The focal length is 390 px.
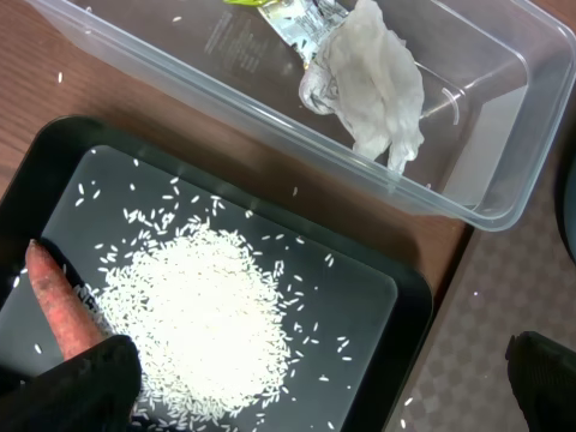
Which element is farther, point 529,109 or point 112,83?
point 112,83

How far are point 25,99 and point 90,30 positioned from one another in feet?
0.389

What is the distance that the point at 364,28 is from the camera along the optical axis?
0.761 feet

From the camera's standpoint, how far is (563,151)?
315mm

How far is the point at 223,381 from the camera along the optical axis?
0.918 feet

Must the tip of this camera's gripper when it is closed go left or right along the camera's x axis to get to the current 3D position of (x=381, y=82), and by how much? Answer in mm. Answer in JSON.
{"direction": "right", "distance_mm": 52}

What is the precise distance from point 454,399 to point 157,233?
0.259 meters

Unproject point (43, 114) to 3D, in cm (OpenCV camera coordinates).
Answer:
(-16.6, -6.9, 28.0)

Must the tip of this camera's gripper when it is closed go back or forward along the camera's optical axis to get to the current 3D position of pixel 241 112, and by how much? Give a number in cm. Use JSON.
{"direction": "forward", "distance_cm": 11.8}

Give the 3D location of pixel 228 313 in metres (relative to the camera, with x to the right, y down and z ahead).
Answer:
(-0.042, 0.070, 0.282)

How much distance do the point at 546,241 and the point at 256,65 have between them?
27.6 centimetres

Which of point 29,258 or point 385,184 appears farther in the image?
point 29,258

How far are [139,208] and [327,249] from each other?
136mm

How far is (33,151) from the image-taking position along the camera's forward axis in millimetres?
238

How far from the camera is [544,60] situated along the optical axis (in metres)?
0.229

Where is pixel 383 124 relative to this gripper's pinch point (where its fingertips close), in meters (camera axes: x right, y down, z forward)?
(0.056, -0.094, 0.158)

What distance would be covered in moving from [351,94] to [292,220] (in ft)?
0.318

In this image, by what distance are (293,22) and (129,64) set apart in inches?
4.72

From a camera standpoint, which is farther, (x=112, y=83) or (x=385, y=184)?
(x=112, y=83)

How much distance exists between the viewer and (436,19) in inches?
9.90

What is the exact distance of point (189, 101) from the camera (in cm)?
28.1

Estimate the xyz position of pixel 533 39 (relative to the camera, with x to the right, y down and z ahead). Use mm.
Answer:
(150, -108, 224)

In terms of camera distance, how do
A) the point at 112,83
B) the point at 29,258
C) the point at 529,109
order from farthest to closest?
1. the point at 112,83
2. the point at 29,258
3. the point at 529,109

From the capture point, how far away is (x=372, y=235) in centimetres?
29.7

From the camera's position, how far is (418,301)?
28.0 cm

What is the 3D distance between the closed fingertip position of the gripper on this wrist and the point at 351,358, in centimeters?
21.2

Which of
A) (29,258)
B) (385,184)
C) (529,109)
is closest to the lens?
(385,184)
